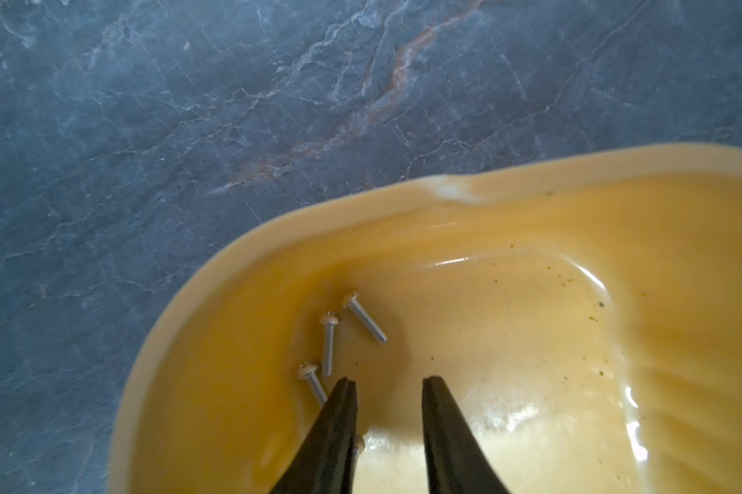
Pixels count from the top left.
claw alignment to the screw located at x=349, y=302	left 1.4 centimetres, up 1.6 centimetres
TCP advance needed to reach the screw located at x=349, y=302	2.7 centimetres
